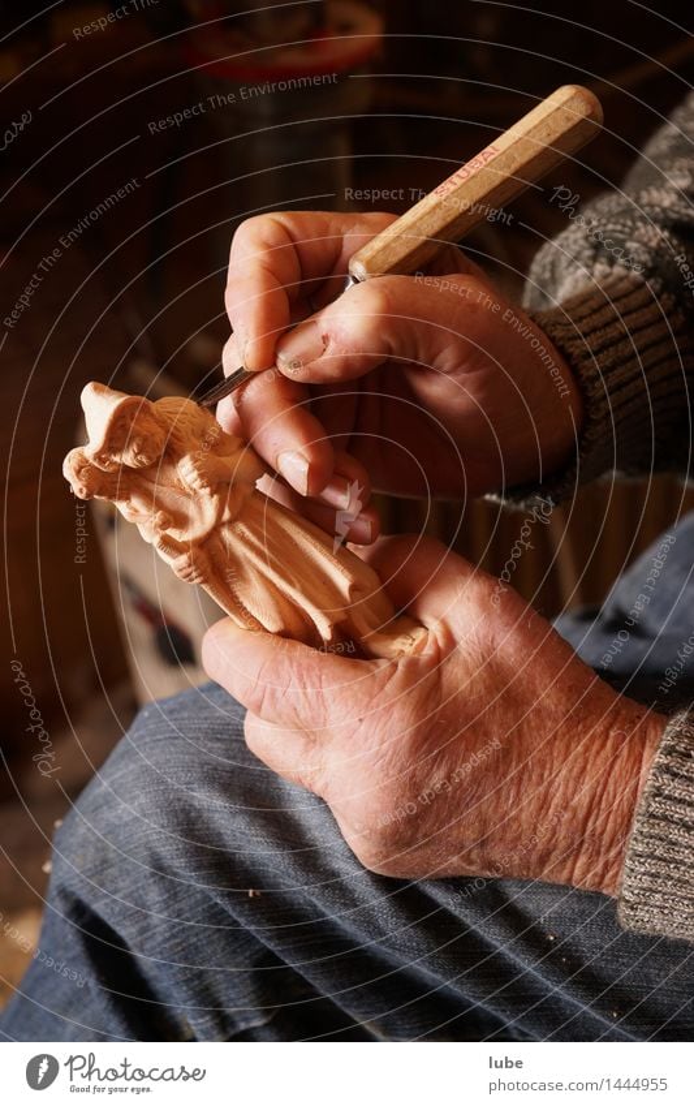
depth from camera for pixel (599, 717)
Answer:
508 millimeters.
Would you say the carved wooden figure sits under 300 millimeters away from the camera? (yes/no)
Answer:
No.
1200 millimeters: is pixel (184, 847) farther than that from the camera? (yes/no)
Answer:
No.
Range to pixel (354, 722)?
Answer:
502 millimeters.
How far is pixel (285, 840) to the carved wooden figure seen at (228, 524)?
Answer:
103 millimeters.
What's the camera's distance to pixel (285, 840)?
Answer:
531 millimeters.
What distance is there between pixel (354, 722) and pixel (184, 847)?
Answer:
78 millimeters.
